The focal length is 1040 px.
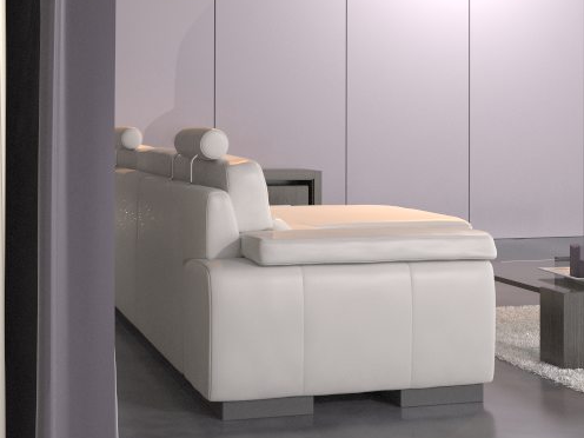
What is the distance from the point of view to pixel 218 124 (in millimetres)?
7353

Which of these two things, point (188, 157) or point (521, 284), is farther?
point (521, 284)

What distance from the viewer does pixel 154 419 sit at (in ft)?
10.2

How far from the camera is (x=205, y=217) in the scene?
3.21 m

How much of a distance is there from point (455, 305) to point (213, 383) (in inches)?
31.1

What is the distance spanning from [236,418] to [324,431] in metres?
0.27

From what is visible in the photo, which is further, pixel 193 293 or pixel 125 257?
pixel 125 257

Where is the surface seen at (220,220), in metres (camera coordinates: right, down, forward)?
(-0.22, 0.00, 3.22)

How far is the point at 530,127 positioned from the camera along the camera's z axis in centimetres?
816

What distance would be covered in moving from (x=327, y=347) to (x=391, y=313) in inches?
8.8

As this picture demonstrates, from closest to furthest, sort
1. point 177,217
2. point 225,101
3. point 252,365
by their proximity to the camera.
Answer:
point 252,365, point 177,217, point 225,101

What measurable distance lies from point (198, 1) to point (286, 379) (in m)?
4.59

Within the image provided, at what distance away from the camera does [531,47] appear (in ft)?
26.6

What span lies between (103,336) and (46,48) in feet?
1.29

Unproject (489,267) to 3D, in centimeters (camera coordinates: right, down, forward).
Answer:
(61, 15, 334)

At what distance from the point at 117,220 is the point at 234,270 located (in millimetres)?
1530

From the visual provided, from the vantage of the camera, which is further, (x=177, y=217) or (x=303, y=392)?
(x=177, y=217)

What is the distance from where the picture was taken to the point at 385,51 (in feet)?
25.3

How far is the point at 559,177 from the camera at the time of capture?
27.2 feet

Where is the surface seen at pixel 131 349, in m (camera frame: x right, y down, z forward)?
(-0.62, 0.50, 4.06)

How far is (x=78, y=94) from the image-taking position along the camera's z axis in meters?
1.37

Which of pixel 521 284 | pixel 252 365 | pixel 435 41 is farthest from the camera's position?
pixel 435 41

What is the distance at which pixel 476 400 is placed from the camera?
11.1ft
